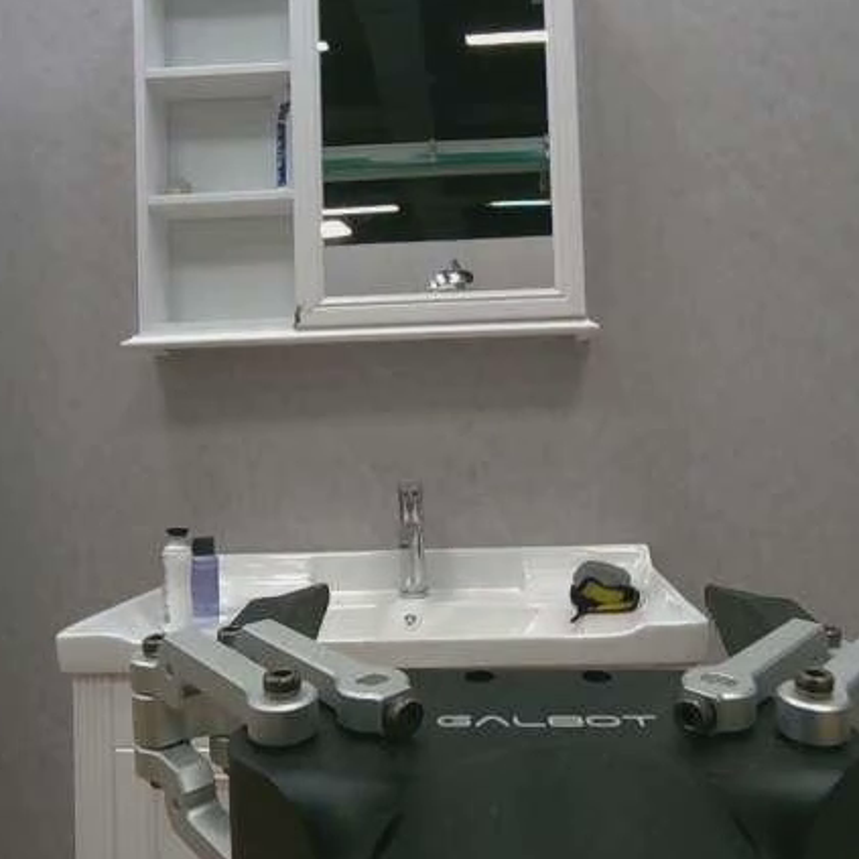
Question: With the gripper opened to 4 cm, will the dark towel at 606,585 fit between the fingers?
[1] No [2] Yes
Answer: 1

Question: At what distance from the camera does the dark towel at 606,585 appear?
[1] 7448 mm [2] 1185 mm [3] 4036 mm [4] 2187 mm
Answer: 2

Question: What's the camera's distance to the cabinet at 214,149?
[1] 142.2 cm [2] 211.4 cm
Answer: 1

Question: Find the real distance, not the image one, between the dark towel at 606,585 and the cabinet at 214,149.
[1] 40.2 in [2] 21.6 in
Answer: 1

